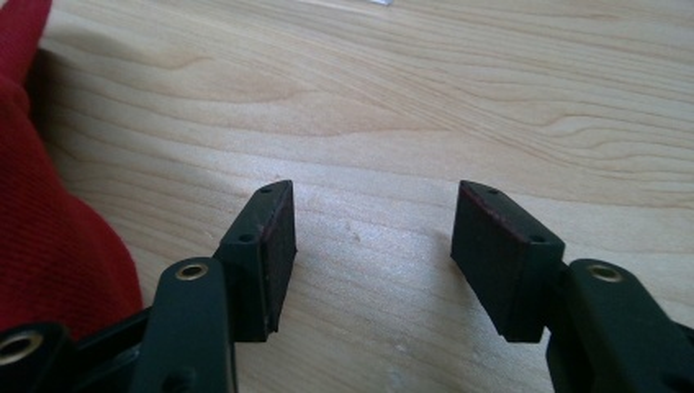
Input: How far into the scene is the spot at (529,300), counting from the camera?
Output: Around 7.1 centimeters
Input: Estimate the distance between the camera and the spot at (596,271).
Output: Around 6.6 centimeters
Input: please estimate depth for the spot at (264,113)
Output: Around 14.4 centimeters
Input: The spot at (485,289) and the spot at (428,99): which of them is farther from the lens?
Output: The spot at (428,99)
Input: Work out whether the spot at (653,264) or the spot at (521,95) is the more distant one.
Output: The spot at (521,95)
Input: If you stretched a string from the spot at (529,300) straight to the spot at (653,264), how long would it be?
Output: Around 7.1 centimeters
